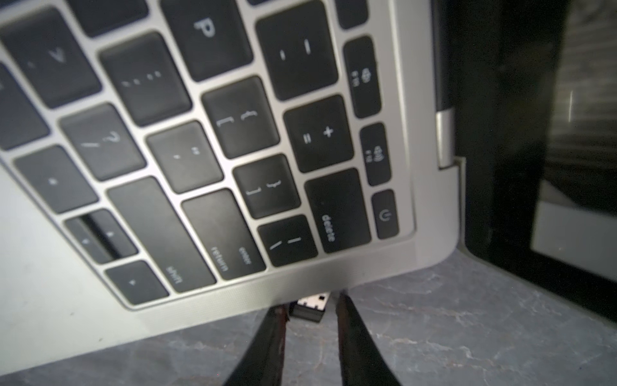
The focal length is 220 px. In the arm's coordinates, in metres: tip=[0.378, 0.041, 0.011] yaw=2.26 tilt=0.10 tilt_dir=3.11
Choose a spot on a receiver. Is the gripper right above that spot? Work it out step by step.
Receiver: pixel (309, 308)
Spot straight below the gripper: (311, 311)
Gap right in the image ~ -0.002 m
Gap up in the image ~ 0.004 m
Image right, in the arm's axes = (cos(yaw), sin(yaw)) = (cos(2.26), sin(2.26)) = (-0.636, 0.772)
Image up, in the arm's axes = (-sin(yaw), cos(yaw)) = (-0.772, -0.636)
Move = gap right * image right + gap up * image up = -0.002 * (-0.636, 0.772) + 0.004 * (-0.772, -0.636) = (-0.002, -0.004) m
Goal = tip + move = (0.378, 0.041) + (-0.002, -0.004) = (0.376, 0.037) m
Length of the move = sqrt((-0.002)**2 + (-0.004)**2) = 0.004 m
Lined up (within 0.02 m)? 0.004 < 0.02, so yes
